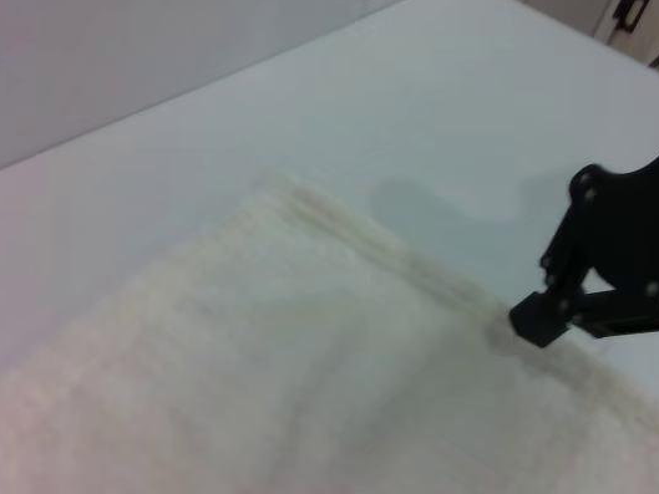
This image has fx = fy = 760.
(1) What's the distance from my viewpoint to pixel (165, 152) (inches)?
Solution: Around 16.8 inches
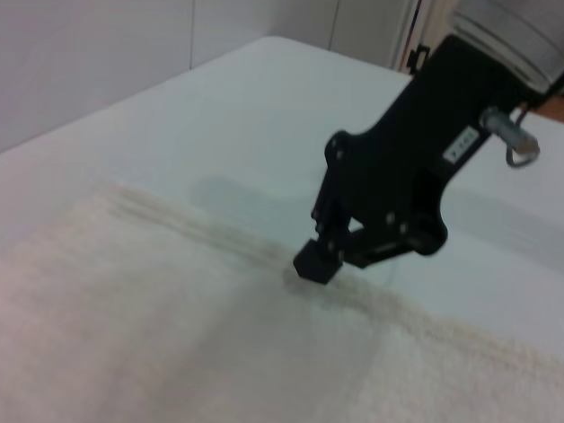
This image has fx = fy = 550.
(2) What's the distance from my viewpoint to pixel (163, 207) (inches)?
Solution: Around 14.0 inches
